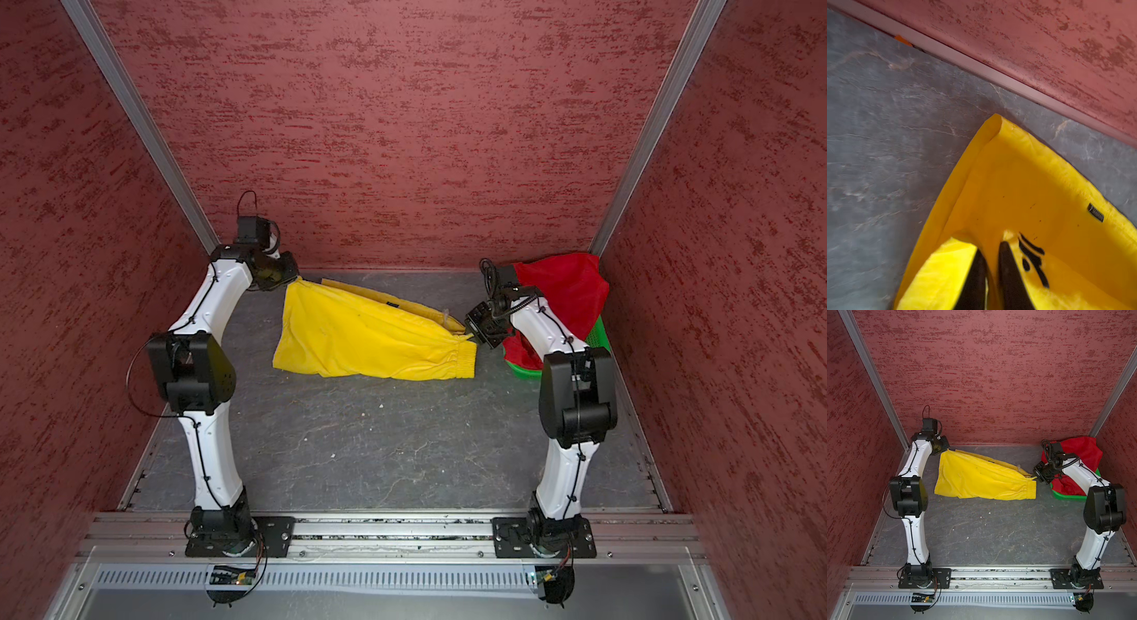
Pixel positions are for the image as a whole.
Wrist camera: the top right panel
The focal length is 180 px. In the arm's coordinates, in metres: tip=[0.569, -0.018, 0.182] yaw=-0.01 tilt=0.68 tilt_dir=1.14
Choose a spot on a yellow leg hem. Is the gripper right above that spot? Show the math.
Yellow leg hem: pixel (1043, 190)
Spot straight below the gripper: (955, 208)
Offset right in the image ≈ 0.136 m
Offset up in the image ≈ 0.017 m
Image right, in the arm's axes = (cos(yaw), sin(yaw)) = (cos(-0.01), sin(-0.01)) = (1.000, -0.010)
Image up, in the arm's axes = (-sin(yaw), cos(yaw)) = (0.010, 1.000)
Move = offset right × image right + offset up × image up = 0.136 × (1.000, -0.010) + 0.017 × (0.010, 1.000) = (0.136, 0.016) m
Goal = tip + move = (0.569, -0.018) + (0.136, 0.016) = (0.705, -0.002) m
Length of the move = √(0.136² + 0.016²) = 0.137 m
Lined up (within 0.02 m)? 0.137 ≥ 0.02, so no
